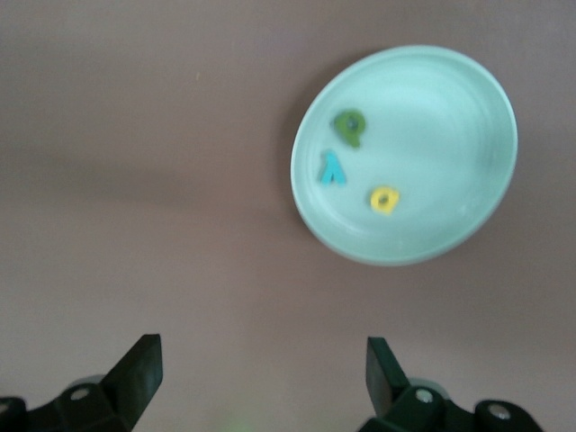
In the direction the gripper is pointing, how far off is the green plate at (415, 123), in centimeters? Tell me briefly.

Around 16.3 cm to go.

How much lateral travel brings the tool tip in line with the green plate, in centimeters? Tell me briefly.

Around 12.5 cm right.

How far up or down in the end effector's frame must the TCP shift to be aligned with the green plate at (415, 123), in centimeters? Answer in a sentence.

Move 12.6 cm up.

